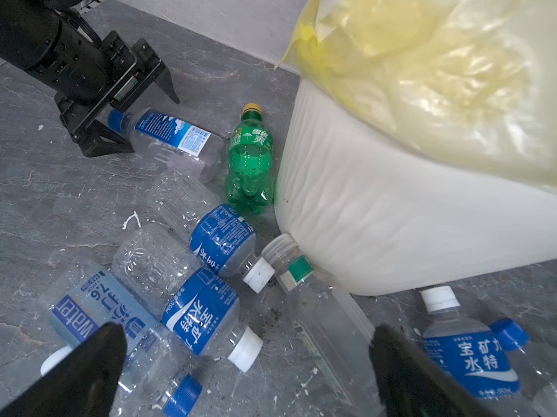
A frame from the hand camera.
> Give the lateral move that would center the gripper on the blue cap @ (x=511, y=335). A rough figure will do.
right: 11 inches
> vertical distance from gripper axis to the translucent yellow bag @ (x=477, y=94) (end-effector frame)? A rough figure will do.
up: 3 inches
> Determine how far the end effector tips are from the green bottle @ (x=250, y=185). A rough figure will do.
9 inches
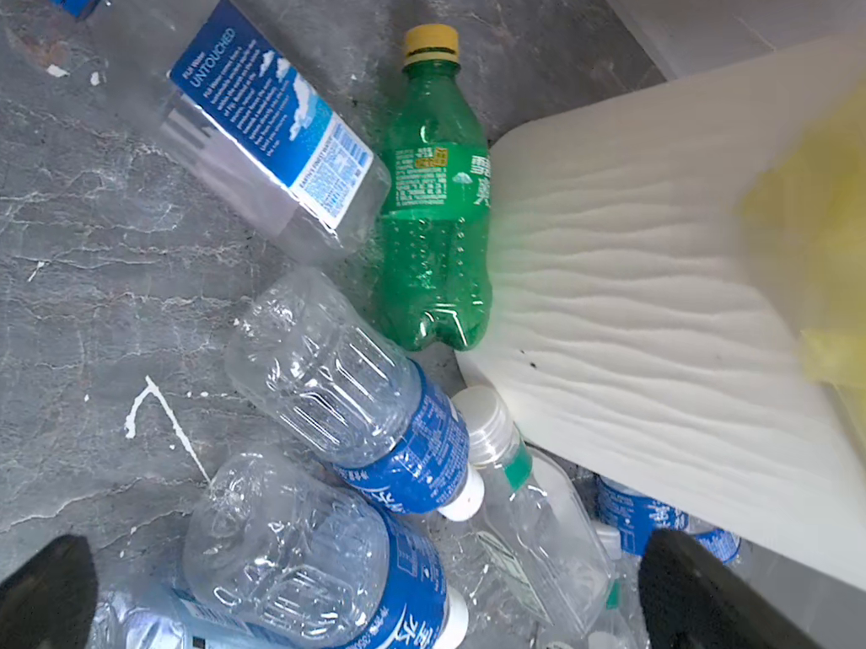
> Determine how far the end effector tips are from the green bottle @ (x=436, y=153). A rough figure will do.
8 inches
